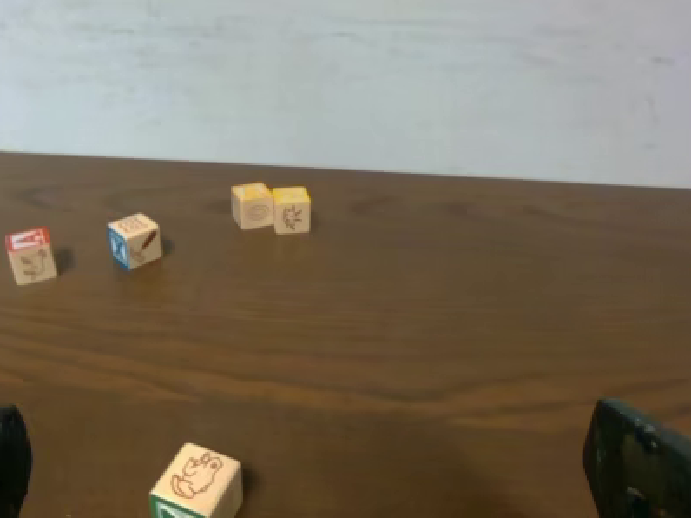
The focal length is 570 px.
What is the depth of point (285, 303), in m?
0.403
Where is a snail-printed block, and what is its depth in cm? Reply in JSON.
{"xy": [198, 489], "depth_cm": 24.3}
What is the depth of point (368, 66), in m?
0.543
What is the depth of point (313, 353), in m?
0.359
